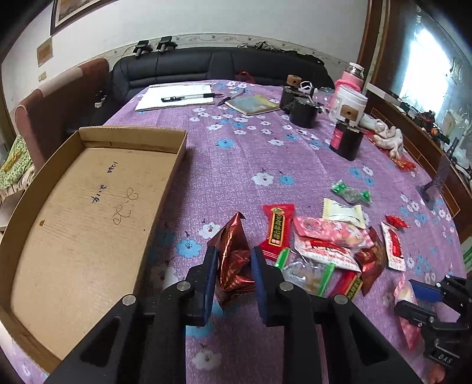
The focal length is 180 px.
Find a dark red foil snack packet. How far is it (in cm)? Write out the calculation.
Pixel: (233, 257)
Opposite edges: (225, 224), (237, 296)
Apparent size = sqrt((237 - 225)^2 + (296 - 224)^2) = 73 px
Actual size ≈ 5.0 cm
Depth = focal length * actual size / apparent size = 180 * 5.0 / 73 = 12.3 cm
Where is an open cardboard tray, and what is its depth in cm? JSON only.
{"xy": [88, 207], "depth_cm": 16.1}
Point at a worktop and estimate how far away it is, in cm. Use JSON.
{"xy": [236, 165], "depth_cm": 23.2}
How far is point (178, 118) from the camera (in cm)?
31.2
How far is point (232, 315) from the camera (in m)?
0.125
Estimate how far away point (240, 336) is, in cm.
11.4
